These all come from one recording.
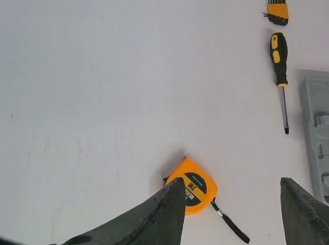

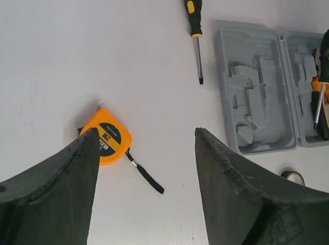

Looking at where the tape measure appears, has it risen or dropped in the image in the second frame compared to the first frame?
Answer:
risen
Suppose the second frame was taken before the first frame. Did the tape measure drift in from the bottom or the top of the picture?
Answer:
the top
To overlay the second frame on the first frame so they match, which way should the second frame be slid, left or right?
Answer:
right
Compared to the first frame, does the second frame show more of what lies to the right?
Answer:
yes
